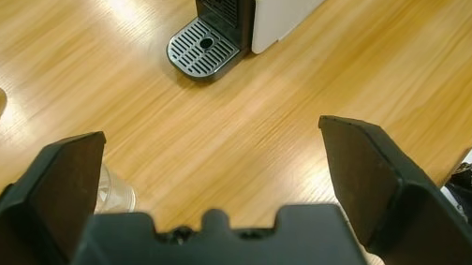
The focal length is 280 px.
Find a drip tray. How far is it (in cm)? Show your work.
Pixel: (199, 51)
Edge pixels: (182, 71), (220, 33)
Size in pixels = sqrt((220 - 182)**2 + (71 - 33)**2) = 54 px
True size ~ 7.5 cm
Distance from the camera = focal length * true size / size in pixels = 280 * 7.5 / 54 = 38.9 cm
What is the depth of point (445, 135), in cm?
33.6
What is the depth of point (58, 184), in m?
0.089
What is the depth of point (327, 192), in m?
0.323
